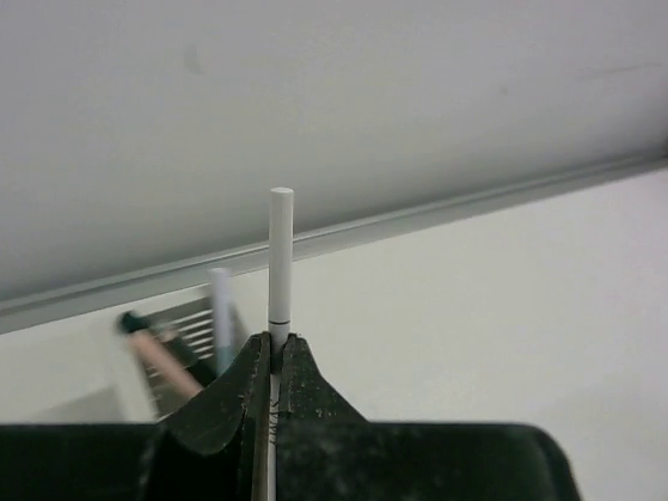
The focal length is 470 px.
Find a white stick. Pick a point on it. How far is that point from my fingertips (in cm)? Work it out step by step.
Where the fingertips would meet: at (280, 346), depth ≈ 14.9 cm
White stick: at (280, 221), depth ≈ 13.6 cm
Ahead = object depth − fingertip depth = 13.6 − 14.9 = -1.3 cm
Right of the fingertips ≈ 0.0 cm
Down from the fingertips ≈ -3.8 cm
Total distance = √(ahead² + right² + down²) = √((-1.3)² + 0.0² + (-3.8)²) = 4.0 cm
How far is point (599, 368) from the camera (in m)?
0.497
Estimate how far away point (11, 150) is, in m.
0.385
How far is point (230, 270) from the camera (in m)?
0.526
